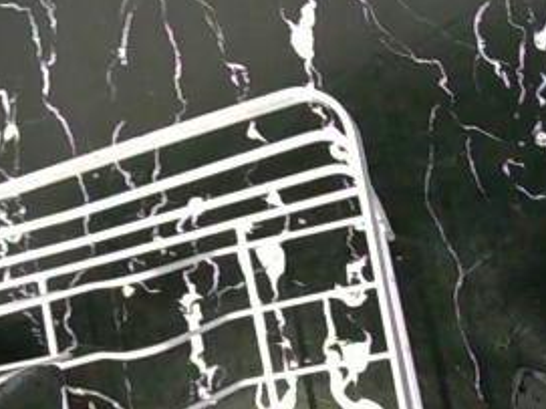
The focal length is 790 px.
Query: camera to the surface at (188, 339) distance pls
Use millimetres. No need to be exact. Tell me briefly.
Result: 386 mm, roughly.
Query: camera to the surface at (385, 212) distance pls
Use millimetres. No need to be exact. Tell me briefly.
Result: 361 mm, roughly.
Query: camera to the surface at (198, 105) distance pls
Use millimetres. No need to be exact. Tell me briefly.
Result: 404 mm, roughly.
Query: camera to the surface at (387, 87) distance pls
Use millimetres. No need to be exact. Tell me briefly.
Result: 370 mm, roughly.
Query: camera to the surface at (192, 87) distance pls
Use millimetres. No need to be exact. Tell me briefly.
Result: 407 mm, roughly.
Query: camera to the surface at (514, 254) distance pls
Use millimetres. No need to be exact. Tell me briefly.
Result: 337 mm, roughly.
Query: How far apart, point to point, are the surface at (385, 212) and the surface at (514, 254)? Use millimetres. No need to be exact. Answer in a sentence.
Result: The distance is about 60 mm.
